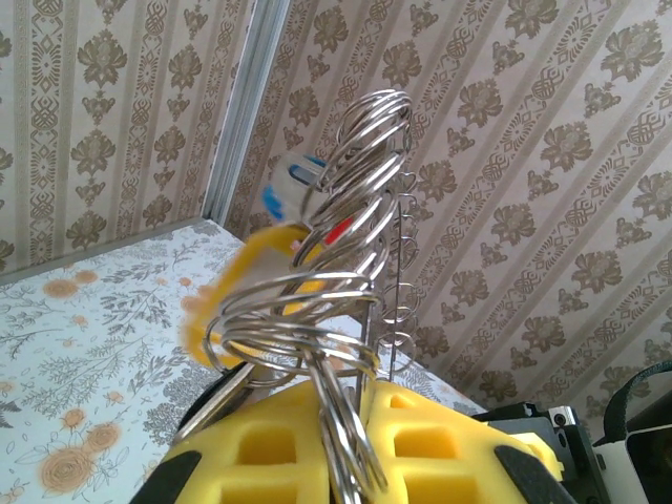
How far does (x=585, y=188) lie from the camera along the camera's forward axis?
1.954 ft

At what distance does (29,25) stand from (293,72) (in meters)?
0.401

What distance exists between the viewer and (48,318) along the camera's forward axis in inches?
20.73

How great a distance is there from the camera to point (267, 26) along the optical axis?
0.721 metres

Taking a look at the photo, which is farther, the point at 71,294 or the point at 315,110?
the point at 315,110

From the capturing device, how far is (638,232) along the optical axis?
0.582m

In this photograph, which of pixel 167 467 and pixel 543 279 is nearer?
pixel 167 467

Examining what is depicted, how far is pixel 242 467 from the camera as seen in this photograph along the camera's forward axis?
0.060 m

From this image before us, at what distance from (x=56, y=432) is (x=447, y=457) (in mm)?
497

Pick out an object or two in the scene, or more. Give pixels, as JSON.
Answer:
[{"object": "keyring", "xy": [352, 420]}]

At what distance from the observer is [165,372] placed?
528mm

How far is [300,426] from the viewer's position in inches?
2.80

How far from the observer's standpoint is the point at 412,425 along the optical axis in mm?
71

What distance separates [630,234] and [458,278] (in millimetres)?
261

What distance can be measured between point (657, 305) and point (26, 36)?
88.8 centimetres

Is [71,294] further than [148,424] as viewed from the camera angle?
Yes

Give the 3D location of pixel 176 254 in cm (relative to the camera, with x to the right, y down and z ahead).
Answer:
(-29.2, 0.4, 73.2)

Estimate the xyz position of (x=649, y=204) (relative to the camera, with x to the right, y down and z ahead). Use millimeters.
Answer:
(434, -68, 567)
